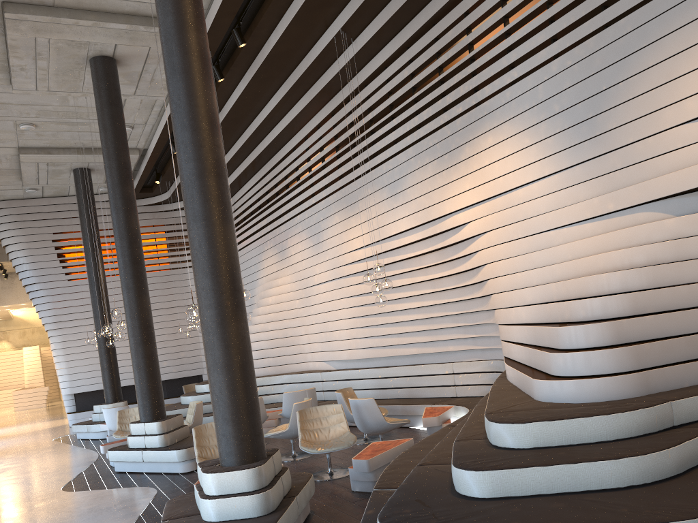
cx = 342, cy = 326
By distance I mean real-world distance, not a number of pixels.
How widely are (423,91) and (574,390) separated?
497cm

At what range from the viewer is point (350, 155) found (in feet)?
31.2

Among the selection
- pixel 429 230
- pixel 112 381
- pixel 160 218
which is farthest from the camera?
pixel 160 218

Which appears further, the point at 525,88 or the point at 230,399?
the point at 525,88

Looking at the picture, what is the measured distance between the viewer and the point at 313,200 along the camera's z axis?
1091 centimetres

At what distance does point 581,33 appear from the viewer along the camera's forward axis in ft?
17.9

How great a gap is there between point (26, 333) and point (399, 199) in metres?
31.8

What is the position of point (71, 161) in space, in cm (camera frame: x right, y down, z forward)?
(-579, -355, 1288)

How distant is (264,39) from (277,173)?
13.3 feet

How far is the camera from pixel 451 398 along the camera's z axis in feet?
29.7

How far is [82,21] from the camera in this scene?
769cm

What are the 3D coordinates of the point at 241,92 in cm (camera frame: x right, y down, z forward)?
(-167, -389, 998)

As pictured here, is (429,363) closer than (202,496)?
No

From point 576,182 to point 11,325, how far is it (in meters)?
34.9

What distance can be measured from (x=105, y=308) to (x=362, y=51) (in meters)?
8.31

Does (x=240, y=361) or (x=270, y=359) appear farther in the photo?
(x=270, y=359)

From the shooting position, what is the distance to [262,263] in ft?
44.8

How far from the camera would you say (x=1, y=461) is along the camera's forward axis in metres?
11.7

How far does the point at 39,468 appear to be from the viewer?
10188 millimetres

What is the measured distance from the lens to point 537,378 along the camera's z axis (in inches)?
178

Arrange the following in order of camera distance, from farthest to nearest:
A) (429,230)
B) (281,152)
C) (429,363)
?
(281,152), (429,363), (429,230)

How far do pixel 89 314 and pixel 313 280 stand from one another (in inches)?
317

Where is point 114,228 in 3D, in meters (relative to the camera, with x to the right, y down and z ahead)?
(-3.28, -1.41, 8.66)
